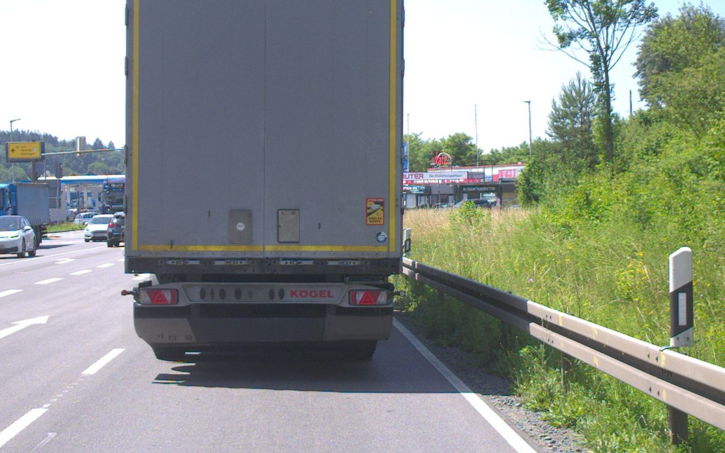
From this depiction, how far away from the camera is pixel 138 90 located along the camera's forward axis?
1490 cm

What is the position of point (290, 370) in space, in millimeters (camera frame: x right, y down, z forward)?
(-720, 1436, 17026)

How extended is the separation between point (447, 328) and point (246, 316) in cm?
645

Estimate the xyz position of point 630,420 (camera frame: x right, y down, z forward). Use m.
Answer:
(1.74, 1.25, 11.06)

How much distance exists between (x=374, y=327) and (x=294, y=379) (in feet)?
3.99

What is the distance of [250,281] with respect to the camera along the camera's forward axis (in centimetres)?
1867

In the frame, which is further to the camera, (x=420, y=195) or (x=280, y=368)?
(x=280, y=368)

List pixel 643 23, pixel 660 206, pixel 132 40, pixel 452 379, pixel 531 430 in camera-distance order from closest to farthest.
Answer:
1. pixel 531 430
2. pixel 132 40
3. pixel 452 379
4. pixel 660 206
5. pixel 643 23

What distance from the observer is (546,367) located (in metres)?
13.9

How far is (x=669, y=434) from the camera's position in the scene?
10852 mm

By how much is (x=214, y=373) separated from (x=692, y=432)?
731 centimetres

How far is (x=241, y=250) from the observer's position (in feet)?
49.7

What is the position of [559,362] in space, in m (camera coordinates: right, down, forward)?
(1.68, 1.15, 14.57)

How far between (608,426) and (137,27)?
6010mm

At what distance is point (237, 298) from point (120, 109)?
6.51 feet

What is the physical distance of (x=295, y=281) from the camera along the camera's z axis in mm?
18609

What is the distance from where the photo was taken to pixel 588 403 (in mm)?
12748

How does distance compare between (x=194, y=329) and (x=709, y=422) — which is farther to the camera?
(x=194, y=329)

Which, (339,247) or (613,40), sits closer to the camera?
(339,247)

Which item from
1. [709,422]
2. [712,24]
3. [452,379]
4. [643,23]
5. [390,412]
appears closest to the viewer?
[709,422]

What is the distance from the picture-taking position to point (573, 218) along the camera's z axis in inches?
1578

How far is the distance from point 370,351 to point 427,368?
71 cm

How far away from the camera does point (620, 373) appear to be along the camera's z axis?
11.3 m
